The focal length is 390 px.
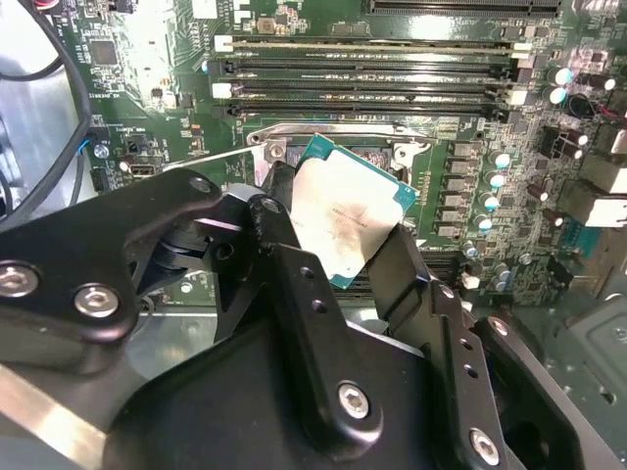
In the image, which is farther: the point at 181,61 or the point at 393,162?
the point at 393,162

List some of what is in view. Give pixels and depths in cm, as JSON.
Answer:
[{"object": "socket", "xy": [377, 151], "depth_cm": 21.9}]

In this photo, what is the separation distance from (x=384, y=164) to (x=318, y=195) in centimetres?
9.4

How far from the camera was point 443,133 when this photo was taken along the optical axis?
218 millimetres

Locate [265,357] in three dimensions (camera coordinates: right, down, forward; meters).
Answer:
(-0.008, 0.023, 0.070)

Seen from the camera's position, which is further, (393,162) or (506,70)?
(393,162)

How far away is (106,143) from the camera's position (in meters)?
0.219

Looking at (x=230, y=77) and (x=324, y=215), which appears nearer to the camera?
(x=324, y=215)

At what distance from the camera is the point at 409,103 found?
209 mm

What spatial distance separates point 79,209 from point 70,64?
15.7 centimetres

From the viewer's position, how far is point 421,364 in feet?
0.298

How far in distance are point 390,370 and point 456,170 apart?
0.549 ft

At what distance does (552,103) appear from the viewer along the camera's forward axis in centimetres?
21.1

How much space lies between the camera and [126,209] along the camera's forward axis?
0.083 m

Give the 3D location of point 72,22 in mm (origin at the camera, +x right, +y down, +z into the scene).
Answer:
(-119, -104, 189)

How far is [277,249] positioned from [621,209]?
0.703 ft

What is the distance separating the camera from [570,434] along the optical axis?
0.084 meters

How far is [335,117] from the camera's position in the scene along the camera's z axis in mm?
212
